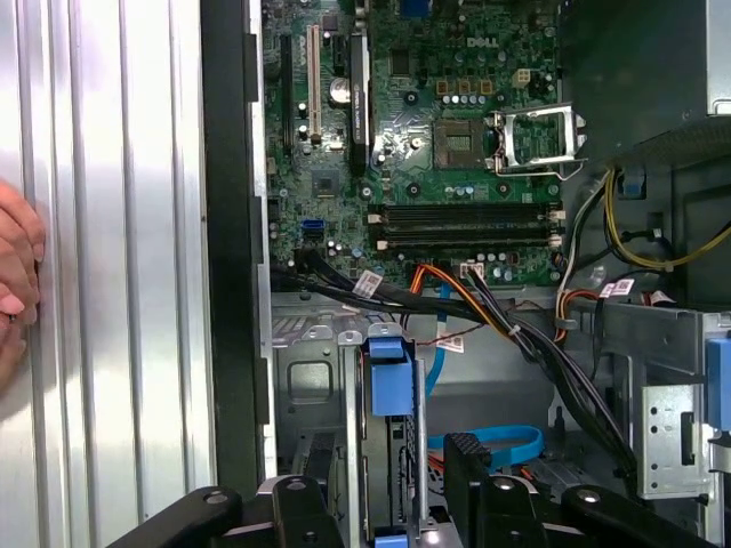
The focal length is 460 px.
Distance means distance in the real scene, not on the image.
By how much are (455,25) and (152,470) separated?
44.5 cm

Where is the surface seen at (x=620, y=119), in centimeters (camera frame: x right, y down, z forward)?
(17.7, -11.0, 30.9)

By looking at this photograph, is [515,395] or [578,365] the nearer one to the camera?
[578,365]

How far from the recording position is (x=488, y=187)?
373 mm

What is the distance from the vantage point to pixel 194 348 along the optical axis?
1.240 ft

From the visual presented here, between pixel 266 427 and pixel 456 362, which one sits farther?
pixel 456 362

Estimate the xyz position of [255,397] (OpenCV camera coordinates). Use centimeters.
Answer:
(-5.0, 5.5, 21.1)

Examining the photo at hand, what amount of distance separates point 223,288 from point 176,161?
0.712 ft

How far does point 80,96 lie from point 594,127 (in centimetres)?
40.9

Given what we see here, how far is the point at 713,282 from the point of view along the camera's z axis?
353 mm

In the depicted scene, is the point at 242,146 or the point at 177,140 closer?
the point at 242,146

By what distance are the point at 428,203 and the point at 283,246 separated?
12.2cm

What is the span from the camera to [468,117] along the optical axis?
371 mm

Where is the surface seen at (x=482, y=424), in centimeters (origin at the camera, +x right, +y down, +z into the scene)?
(10.5, 12.7, 39.6)

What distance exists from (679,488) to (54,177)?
481 millimetres

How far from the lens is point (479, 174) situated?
0.372 m

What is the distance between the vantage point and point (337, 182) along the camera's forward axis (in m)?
0.363

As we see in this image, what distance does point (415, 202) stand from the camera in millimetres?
370

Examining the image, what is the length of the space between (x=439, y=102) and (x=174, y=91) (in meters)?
0.219

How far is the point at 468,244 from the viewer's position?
1.193 ft

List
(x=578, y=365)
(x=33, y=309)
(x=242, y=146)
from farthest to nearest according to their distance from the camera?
(x=33, y=309) → (x=578, y=365) → (x=242, y=146)

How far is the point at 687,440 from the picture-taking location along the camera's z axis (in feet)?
0.779

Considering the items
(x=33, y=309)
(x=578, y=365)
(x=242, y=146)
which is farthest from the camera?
(x=33, y=309)
